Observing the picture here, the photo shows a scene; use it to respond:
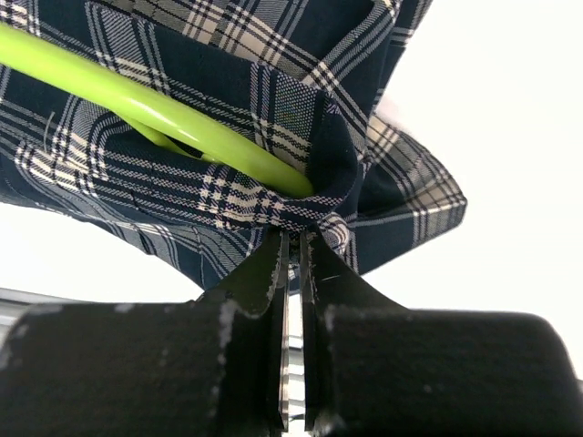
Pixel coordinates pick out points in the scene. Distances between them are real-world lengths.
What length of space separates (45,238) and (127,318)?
1.088 ft

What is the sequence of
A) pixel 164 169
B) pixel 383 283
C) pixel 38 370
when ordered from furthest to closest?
pixel 383 283, pixel 164 169, pixel 38 370

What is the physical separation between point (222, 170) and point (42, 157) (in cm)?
9.5

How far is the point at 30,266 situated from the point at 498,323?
0.38 meters

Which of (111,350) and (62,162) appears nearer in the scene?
(111,350)

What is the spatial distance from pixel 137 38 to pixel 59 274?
241mm

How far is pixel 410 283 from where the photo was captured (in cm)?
29.6

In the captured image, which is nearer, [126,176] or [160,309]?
[160,309]

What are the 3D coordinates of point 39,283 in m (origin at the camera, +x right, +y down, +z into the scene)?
(-0.231, 0.057, 0.311)

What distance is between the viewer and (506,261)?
0.29 meters

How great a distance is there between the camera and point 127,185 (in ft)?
0.56

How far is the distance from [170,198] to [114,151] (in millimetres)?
34

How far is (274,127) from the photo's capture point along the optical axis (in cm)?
17.5

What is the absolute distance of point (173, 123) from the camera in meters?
0.14

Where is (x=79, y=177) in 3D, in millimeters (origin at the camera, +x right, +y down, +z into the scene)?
(-108, -21, 173)

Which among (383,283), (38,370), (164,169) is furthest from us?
(383,283)

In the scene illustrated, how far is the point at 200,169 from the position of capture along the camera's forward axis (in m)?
0.17

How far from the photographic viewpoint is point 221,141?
0.479ft

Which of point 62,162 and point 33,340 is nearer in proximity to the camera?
point 33,340

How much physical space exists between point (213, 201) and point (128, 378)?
0.14 m

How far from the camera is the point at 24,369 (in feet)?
0.13

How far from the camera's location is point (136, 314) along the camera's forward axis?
42 millimetres

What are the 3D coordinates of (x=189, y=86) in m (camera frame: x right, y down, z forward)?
(-0.054, -0.065, 0.171)
